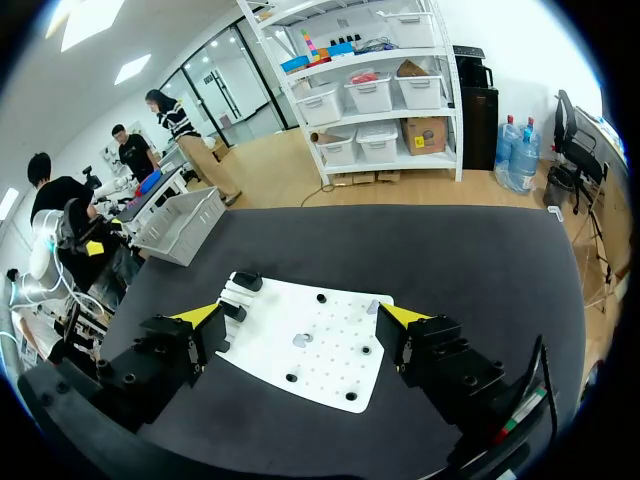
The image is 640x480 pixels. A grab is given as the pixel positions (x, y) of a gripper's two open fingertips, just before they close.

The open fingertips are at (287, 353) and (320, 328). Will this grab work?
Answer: Yes

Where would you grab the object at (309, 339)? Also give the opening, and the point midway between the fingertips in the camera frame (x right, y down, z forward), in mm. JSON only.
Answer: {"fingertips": [[294, 332], [314, 350]], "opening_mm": 40, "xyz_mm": [-5, 142, 252]}

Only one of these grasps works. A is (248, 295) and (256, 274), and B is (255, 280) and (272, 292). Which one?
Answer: A

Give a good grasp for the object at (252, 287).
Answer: [[244, 301], [257, 269]]

